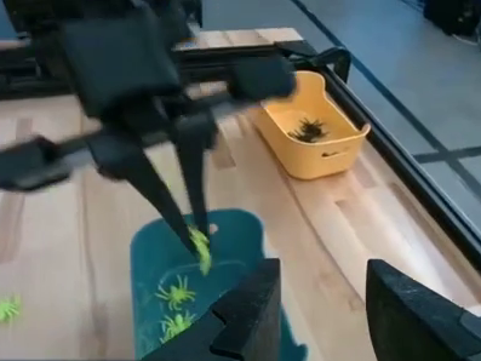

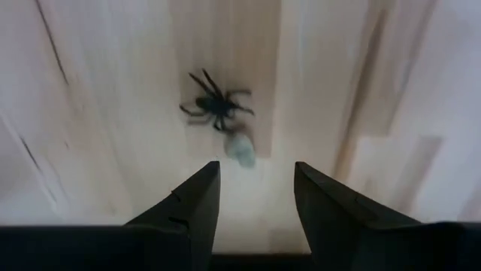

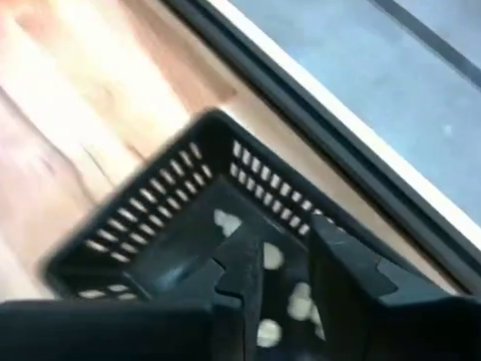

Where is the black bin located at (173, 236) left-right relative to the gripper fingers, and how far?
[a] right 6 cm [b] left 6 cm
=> b
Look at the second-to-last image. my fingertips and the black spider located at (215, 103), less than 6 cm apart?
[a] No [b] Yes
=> b
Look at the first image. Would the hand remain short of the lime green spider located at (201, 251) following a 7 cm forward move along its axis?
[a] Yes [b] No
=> a
